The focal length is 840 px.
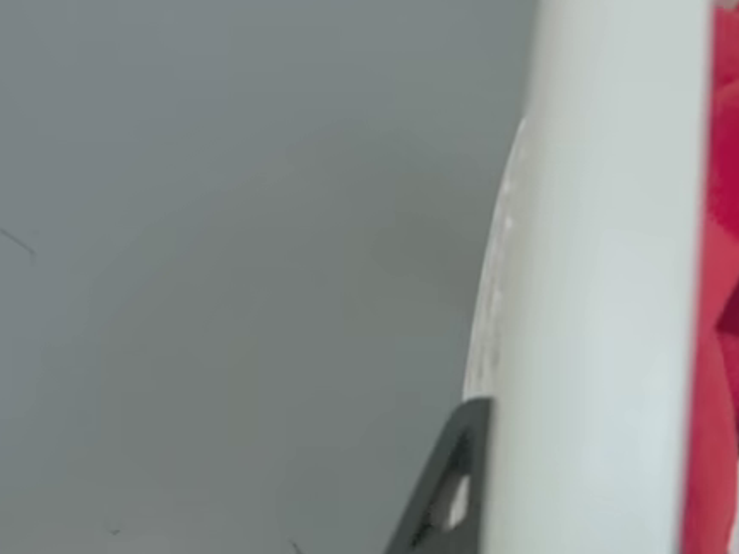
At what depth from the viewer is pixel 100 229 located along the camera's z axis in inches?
8.77

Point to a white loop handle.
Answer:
[592, 218]

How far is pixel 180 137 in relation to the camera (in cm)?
23.0

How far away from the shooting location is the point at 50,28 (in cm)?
23.4

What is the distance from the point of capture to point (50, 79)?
231 mm

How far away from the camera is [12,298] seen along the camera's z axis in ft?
0.719

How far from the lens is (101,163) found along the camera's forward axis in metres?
0.226
